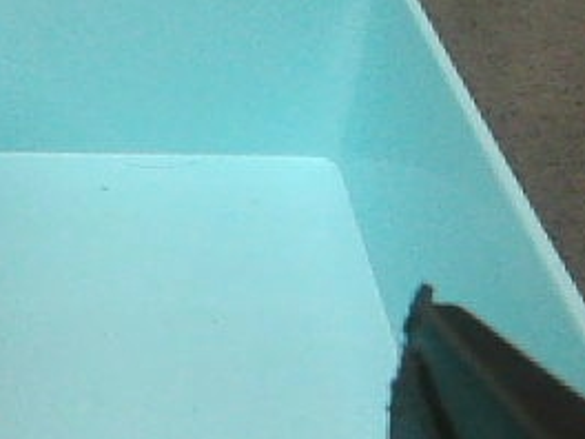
<question>how far away is the spot at <393, 366> from the camera in this shot
In metres, please.</question>
<answer>about 0.391 m</answer>
<question>how far away is the spot at <187, 417> from the camera in this shot
In metres, please.</question>
<answer>about 0.362 m</answer>
<question>how far away is the spot at <484, 264> from the camera in this shot
In metres, please.</question>
<answer>about 0.317 m</answer>
